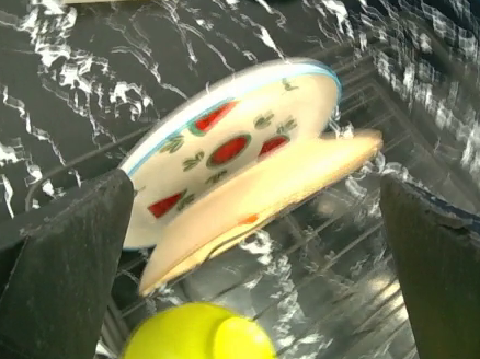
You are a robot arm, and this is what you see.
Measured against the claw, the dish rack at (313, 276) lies right.
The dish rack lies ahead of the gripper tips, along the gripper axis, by 3.0in.
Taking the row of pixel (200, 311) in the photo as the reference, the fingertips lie above it.
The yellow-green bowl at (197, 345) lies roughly 6.5in from the fingertips.
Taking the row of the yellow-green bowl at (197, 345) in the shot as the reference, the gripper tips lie above it.
